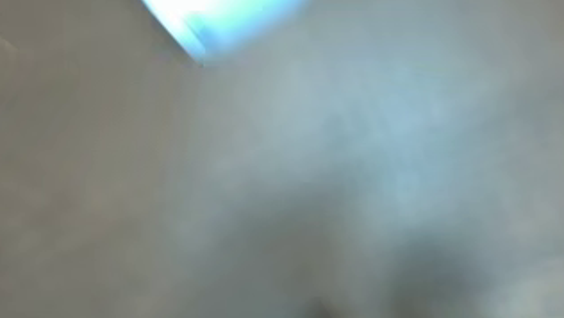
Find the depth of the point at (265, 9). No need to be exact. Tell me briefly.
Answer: Maybe 0.34 m.
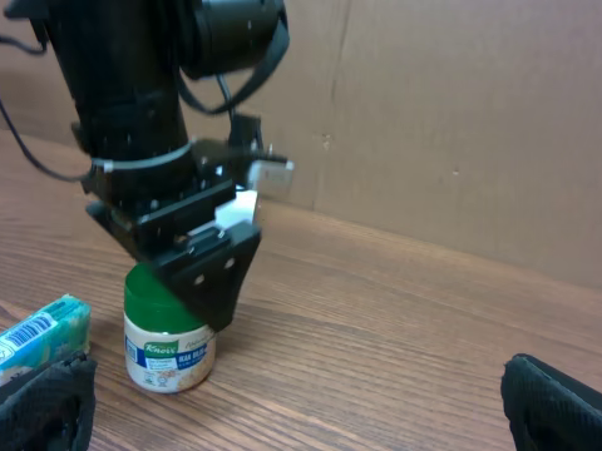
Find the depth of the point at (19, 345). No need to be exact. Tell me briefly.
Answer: Maybe 0.26 m.
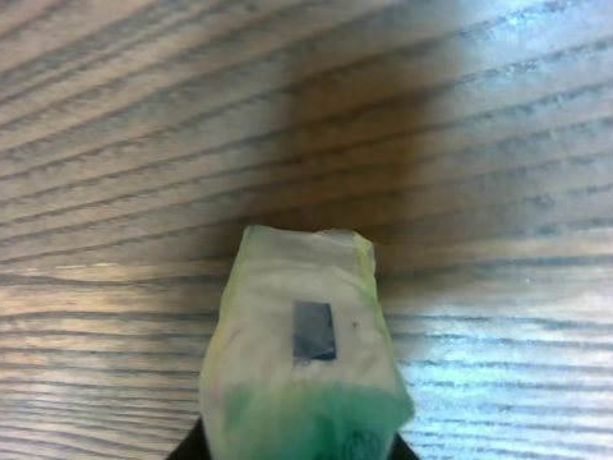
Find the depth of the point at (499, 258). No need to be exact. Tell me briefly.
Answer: Maybe 0.09 m.
